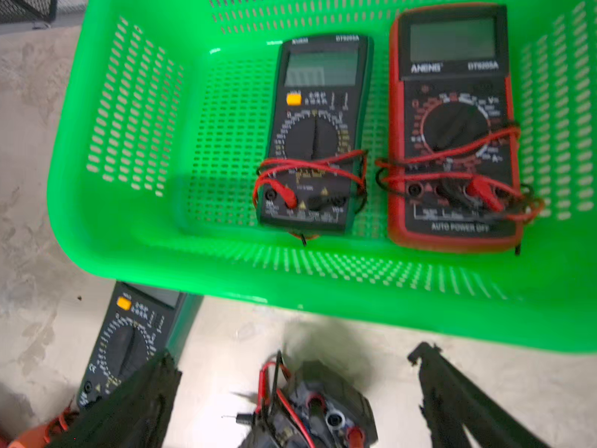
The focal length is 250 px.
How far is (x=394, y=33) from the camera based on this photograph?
0.217 metres

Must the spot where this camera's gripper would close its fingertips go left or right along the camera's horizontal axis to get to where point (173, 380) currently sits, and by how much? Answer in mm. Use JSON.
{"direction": "left", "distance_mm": 48}

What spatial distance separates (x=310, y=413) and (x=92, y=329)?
0.261 m

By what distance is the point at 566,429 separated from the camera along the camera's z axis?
185 millimetres

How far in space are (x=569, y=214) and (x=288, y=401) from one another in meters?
0.209

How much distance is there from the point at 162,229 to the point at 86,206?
0.060 m

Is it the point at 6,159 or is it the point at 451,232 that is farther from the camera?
the point at 6,159

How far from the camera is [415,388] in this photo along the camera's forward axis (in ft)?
0.681

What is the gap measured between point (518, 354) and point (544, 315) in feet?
0.362

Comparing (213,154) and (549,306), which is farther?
(213,154)

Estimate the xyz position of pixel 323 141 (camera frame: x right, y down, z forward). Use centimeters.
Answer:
(2.1, -6.5, 21.2)

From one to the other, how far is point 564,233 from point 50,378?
1.577 feet

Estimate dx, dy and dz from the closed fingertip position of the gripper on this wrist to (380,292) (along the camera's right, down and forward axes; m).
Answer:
(0.044, -0.016, 0.039)

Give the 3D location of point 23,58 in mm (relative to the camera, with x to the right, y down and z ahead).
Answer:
(-405, -227, 363)

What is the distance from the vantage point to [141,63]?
0.768ft

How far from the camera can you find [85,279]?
11.36 inches

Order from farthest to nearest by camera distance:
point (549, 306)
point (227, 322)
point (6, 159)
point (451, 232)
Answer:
point (6, 159) → point (227, 322) → point (451, 232) → point (549, 306)

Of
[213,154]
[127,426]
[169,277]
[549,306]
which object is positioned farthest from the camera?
[213,154]

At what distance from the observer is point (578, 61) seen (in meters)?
0.157

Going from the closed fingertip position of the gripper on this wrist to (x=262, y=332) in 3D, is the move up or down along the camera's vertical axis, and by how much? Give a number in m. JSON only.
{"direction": "down", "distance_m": 0.046}

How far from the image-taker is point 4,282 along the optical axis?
0.311m

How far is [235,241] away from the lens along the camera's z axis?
23.6cm

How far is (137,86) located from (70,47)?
9.18 inches

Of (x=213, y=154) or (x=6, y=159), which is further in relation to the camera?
(x=6, y=159)

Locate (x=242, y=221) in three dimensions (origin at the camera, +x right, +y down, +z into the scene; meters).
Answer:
(-0.056, -0.003, 0.250)

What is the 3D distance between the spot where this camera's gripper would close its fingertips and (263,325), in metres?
0.153

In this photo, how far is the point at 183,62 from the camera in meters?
0.273
